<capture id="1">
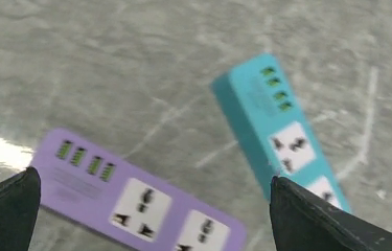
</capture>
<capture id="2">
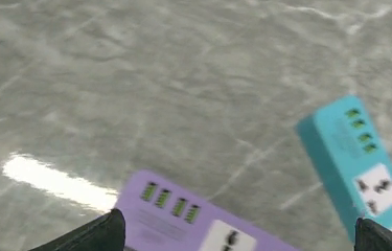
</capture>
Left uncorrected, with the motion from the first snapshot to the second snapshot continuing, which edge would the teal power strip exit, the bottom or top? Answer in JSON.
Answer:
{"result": "bottom"}
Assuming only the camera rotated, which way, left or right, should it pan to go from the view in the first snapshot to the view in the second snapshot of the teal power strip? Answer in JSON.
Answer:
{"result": "left"}
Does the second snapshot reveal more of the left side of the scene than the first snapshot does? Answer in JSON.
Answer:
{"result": "yes"}
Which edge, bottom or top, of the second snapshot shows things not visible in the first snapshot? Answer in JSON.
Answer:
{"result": "top"}
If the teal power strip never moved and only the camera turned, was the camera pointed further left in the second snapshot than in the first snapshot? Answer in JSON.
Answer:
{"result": "yes"}
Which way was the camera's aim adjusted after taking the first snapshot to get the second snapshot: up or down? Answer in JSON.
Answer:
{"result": "up"}
